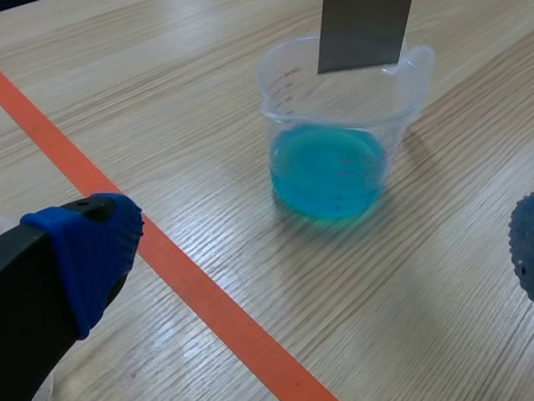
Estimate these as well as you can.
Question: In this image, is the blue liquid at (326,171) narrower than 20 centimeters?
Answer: yes

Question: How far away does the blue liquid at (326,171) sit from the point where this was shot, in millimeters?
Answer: I'd estimate 271 millimeters.

